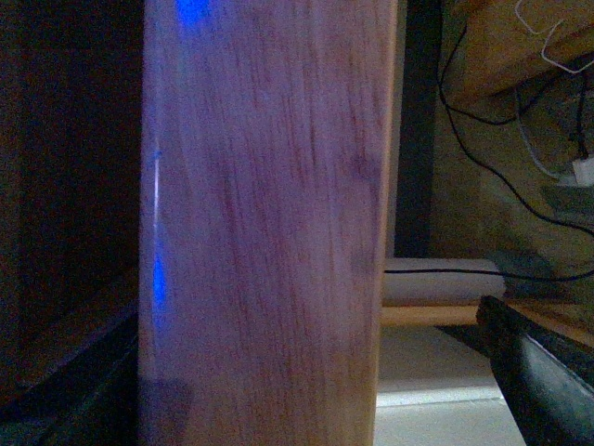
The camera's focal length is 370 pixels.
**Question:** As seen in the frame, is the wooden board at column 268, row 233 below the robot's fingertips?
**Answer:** no

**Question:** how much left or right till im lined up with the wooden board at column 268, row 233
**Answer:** 1.4cm to the left

